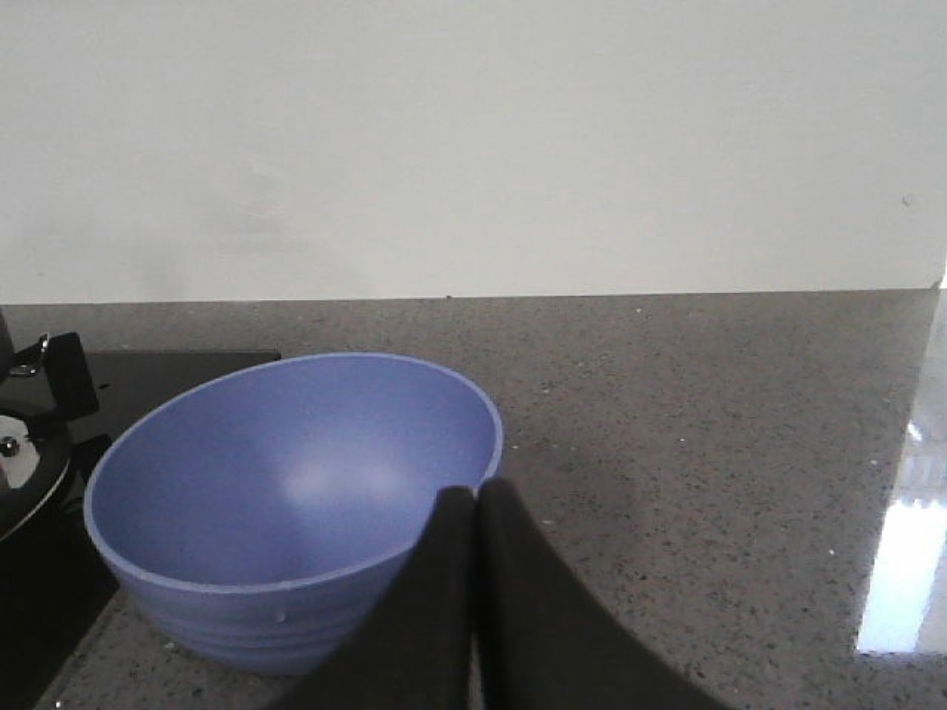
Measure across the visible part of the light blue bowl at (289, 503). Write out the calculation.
True size ≈ 14.5 cm
Opposite edges: (156, 623), (397, 355)
Size in the image = √((397 - 156)² + (623 - 355)²) = 360 px
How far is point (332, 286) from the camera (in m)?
0.596
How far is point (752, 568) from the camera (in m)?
0.300
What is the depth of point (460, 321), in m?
0.532
